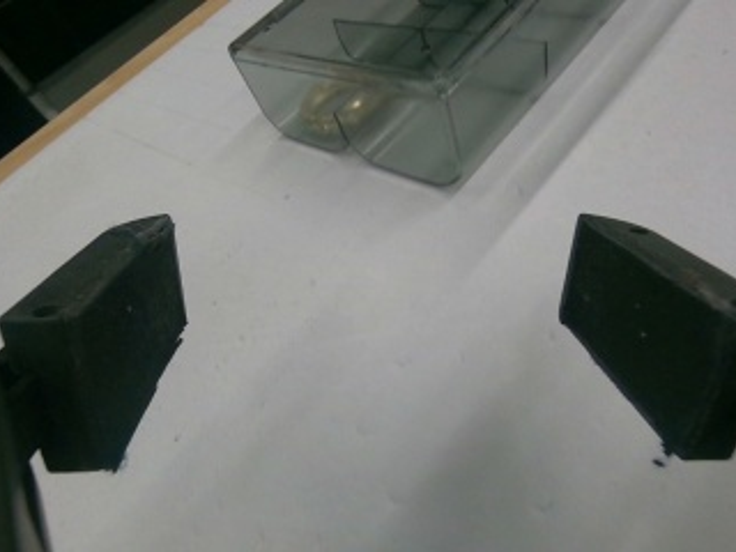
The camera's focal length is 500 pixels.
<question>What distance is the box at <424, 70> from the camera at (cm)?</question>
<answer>It's about 16.1 cm away.</answer>
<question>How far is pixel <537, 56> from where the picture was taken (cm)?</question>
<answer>The camera is 19.2 cm from pixel <537, 56>.</answer>
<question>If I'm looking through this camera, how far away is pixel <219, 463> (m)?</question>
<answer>It's roughly 0.152 m from the lens.</answer>
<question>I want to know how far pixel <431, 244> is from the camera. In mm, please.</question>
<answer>About 181 mm.</answer>
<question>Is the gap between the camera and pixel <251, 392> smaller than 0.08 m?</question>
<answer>No.</answer>
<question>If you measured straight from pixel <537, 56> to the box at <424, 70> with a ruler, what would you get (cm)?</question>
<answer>Close to 5.8 cm.</answer>
